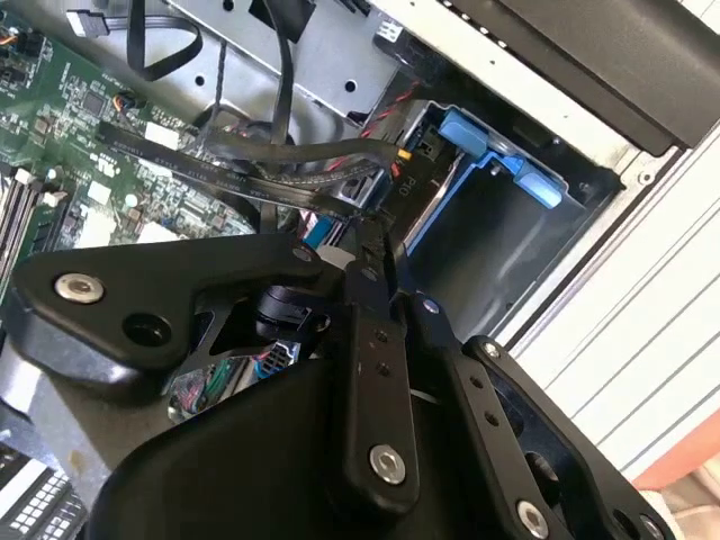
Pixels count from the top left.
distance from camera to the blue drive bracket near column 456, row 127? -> 14.4 cm
